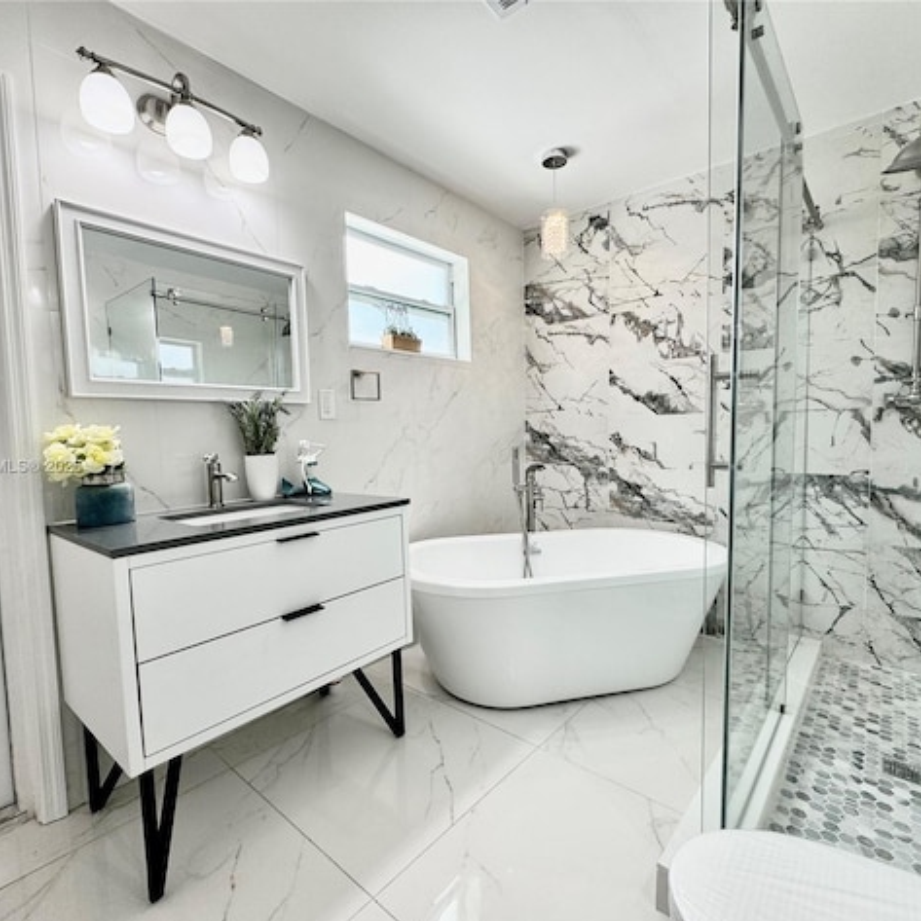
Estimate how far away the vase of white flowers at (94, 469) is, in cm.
131.6
